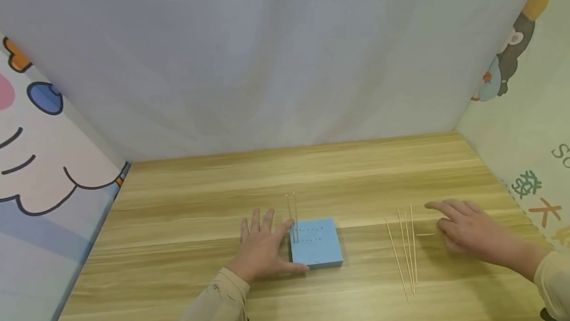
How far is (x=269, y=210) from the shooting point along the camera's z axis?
54.2cm

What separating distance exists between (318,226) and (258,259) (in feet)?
0.52

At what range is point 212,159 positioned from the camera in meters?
0.71

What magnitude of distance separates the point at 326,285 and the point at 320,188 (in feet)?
0.80

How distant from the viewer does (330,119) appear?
0.69 m

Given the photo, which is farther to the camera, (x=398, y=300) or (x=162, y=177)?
(x=162, y=177)

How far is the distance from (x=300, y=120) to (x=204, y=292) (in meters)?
0.51

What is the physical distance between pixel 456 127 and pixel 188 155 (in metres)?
0.81

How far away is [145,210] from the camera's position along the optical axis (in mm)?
610

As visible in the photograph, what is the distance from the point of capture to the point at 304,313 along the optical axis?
0.44m

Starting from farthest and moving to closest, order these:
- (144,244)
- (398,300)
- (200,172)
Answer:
(200,172) → (144,244) → (398,300)

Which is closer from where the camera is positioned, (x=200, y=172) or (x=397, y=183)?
(x=397, y=183)

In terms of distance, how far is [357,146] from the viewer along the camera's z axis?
0.69 metres

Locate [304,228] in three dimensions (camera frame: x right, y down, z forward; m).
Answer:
(0.041, 0.160, 0.509)

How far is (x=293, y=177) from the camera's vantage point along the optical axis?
2.098ft

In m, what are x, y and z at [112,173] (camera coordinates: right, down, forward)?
(-0.483, 0.041, 0.682)

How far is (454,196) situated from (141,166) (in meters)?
0.86

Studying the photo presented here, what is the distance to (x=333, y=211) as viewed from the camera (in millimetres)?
577

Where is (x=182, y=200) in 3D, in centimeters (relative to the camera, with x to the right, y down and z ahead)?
(-26.3, 11.3, 62.2)

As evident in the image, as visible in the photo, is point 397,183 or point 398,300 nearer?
point 398,300

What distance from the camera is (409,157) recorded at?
25.79 inches

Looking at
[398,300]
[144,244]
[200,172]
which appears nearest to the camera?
[398,300]

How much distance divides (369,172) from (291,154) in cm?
22.0
